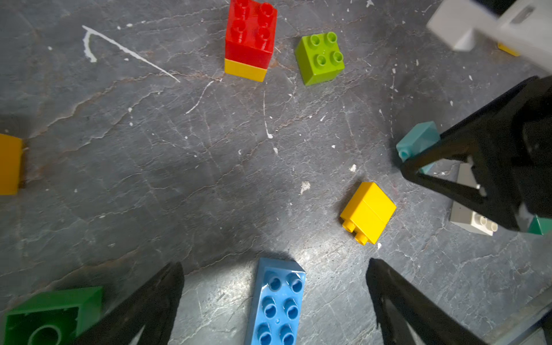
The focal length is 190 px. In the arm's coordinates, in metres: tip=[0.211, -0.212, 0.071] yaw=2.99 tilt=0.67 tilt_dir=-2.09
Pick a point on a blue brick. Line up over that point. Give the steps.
Blue brick: pixel (277, 301)
Going straight down, the gripper lands at: (255, 245)
Offset right in the image ≈ 0.013 m
Offset up in the image ≈ -0.031 m
Image right, in the arm's axes = (cos(yaw), sin(yaw)) = (cos(2.99), sin(2.99)) = (-0.989, 0.151)
Image up, in the arm's axes = (-sin(yaw), cos(yaw)) = (-0.151, -0.989)
Move = offset right · image right + offset up · image up = 0.013 · (-0.989, 0.151) + (-0.031) · (-0.151, -0.989) = (-0.008, 0.033) m
Target = tip + move = (0.211, -0.212) + (-0.008, 0.033) = (0.203, -0.179) m
Distance to move = √((-0.008)² + 0.033²) = 0.034 m
Lined up already (within 0.02 m)? 0.034 ≥ 0.02, so no
